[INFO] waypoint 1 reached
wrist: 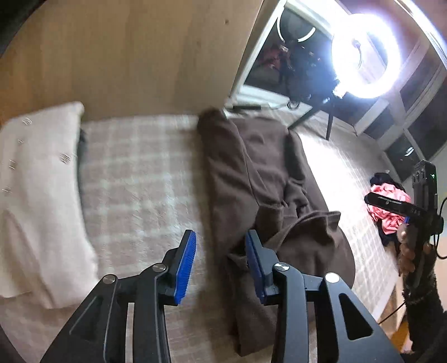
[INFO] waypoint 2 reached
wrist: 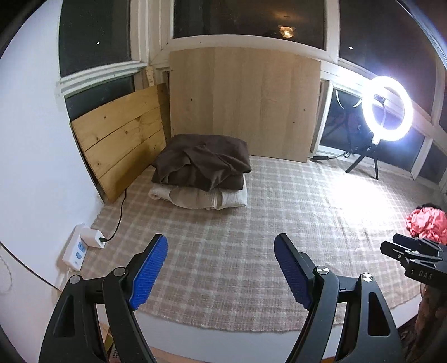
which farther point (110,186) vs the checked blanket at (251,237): point (110,186)
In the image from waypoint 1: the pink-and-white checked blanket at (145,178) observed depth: 215 millimeters
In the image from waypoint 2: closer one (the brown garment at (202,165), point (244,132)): the brown garment at (202,165)
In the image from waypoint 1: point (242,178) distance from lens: 223 millimeters
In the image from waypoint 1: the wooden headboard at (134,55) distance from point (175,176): 219 millimeters
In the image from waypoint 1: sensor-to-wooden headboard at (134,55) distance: 191 millimeters
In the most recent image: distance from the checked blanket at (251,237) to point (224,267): 98 millimeters
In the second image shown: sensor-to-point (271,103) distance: 538 millimeters
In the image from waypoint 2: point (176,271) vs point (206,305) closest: point (206,305)
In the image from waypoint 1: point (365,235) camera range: 318 millimeters
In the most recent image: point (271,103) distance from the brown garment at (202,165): 349 millimeters
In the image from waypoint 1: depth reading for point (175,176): 233 millimeters
